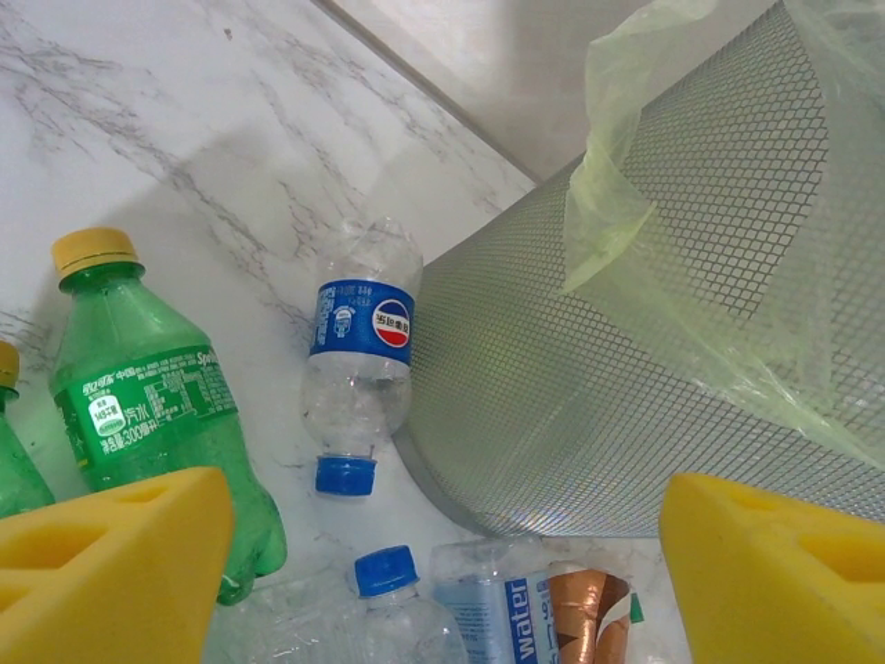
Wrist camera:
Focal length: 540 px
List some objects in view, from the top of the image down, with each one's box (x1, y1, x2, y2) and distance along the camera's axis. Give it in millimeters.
- translucent plastic bag: [563, 0, 885, 469], 167 mm
- metal mesh trash can: [397, 6, 885, 537], 262 mm
- clear plastic bottle: [301, 219, 423, 497], 288 mm
- green plastic bottle: [51, 228, 286, 605], 199 mm
- clear plastic bottle: [431, 535, 559, 664], 289 mm
- clear plastic bottle: [355, 546, 469, 664], 272 mm
- clear plastic bottle: [203, 567, 365, 664], 272 mm

